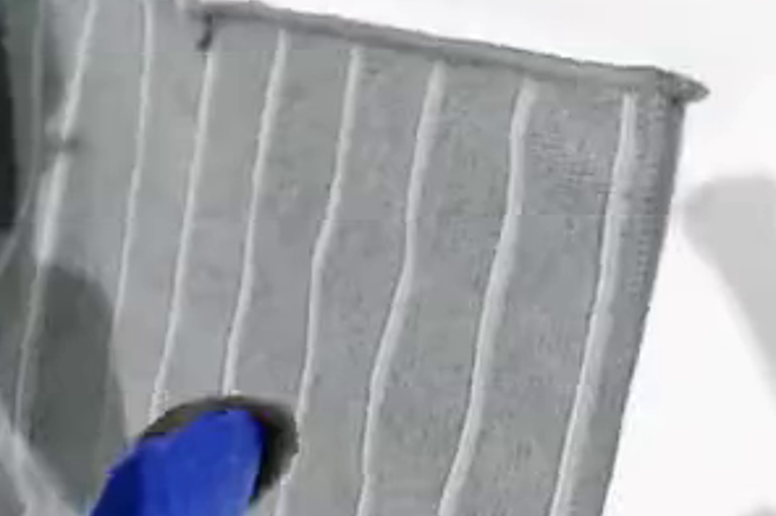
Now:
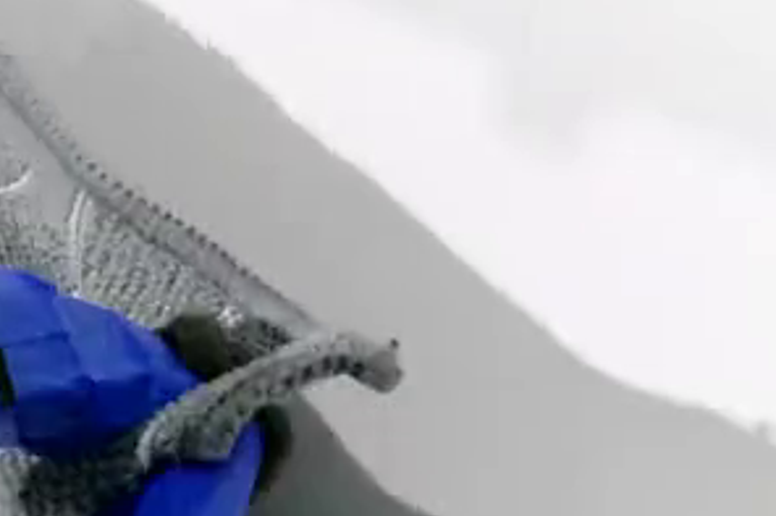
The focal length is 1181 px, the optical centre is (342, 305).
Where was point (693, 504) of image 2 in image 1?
out of view
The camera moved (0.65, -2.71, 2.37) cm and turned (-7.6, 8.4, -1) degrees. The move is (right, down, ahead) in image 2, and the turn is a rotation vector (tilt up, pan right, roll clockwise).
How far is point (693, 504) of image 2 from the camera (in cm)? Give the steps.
In image 1: out of view, so can't triangulate
Depth by eye: about 18.2 cm
